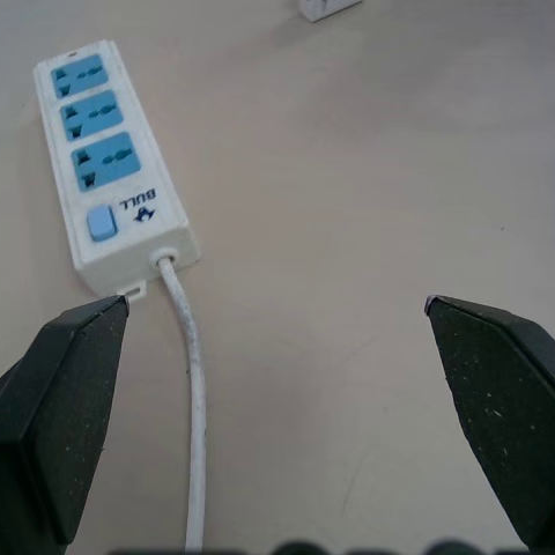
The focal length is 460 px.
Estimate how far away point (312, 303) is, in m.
0.217
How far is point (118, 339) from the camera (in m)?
0.098
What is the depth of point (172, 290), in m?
0.215
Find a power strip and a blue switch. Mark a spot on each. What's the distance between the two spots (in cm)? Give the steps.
Power strip: at (125, 219), depth ≈ 21.2 cm
Blue switch: at (100, 219), depth ≈ 21.1 cm
Offset in the image plane ≈ 1.2 cm
Depth offset = 21.2 − 21.1 = 0.1 cm
Total distance = √(offset in the image plane² + depth offset²) = √(1.2² + 0.1²) = 1.2 cm
